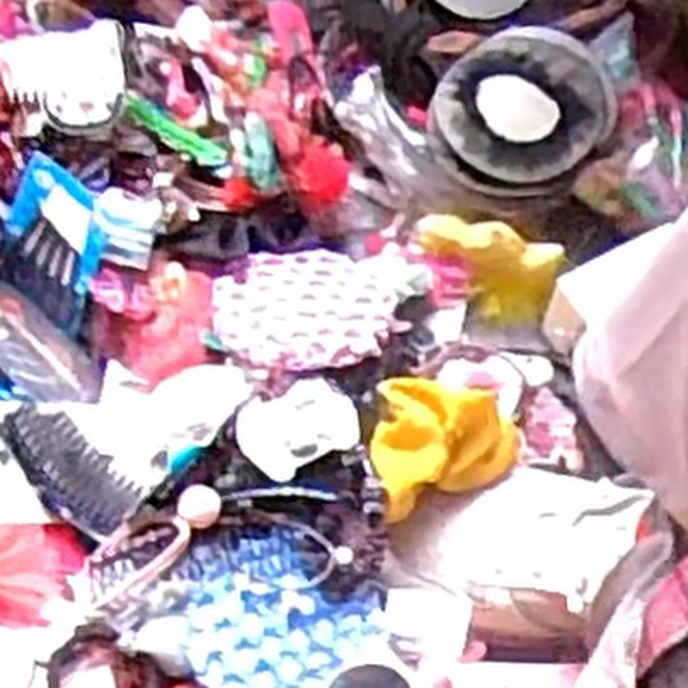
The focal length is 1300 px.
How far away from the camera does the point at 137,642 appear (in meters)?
0.616

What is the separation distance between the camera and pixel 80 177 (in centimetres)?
76.3

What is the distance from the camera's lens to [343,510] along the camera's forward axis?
659mm

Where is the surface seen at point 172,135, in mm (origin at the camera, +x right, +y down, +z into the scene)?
(-101, -122, 778)

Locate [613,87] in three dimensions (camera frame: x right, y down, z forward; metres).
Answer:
(0.159, -0.150, 0.795)

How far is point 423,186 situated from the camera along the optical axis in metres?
0.804

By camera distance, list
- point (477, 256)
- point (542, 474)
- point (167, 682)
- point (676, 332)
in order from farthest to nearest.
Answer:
point (477, 256) → point (542, 474) → point (167, 682) → point (676, 332)

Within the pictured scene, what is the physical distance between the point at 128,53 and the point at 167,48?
0.024 m

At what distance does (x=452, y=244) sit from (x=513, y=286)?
4.4 centimetres

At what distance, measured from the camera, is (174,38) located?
2.642 ft

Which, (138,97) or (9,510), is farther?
(138,97)

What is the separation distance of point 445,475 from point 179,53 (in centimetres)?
31.8

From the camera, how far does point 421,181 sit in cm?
80.3

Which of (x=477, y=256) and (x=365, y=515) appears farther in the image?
(x=477, y=256)

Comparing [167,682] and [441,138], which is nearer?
[167,682]

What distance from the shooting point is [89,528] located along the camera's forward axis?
654 mm

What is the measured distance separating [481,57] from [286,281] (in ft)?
0.587

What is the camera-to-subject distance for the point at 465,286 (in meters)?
0.780

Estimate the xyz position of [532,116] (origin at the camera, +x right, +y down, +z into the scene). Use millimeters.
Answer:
(107, -129, 766)

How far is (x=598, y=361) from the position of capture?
571mm

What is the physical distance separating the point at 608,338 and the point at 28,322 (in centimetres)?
33.1

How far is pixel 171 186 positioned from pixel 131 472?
16.9 centimetres

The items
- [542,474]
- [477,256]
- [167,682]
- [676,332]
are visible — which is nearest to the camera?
[676,332]
